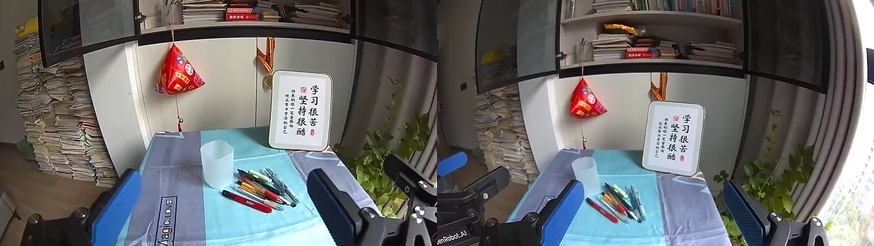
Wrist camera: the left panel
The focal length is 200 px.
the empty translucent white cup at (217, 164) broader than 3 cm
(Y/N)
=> Y.
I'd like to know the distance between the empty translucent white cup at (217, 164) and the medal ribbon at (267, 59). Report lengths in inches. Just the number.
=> 22.1
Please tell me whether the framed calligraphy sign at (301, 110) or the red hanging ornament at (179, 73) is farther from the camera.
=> red hanging ornament
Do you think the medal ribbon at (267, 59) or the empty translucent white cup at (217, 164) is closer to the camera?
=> empty translucent white cup
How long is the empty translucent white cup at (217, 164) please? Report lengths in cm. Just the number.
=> 12.1
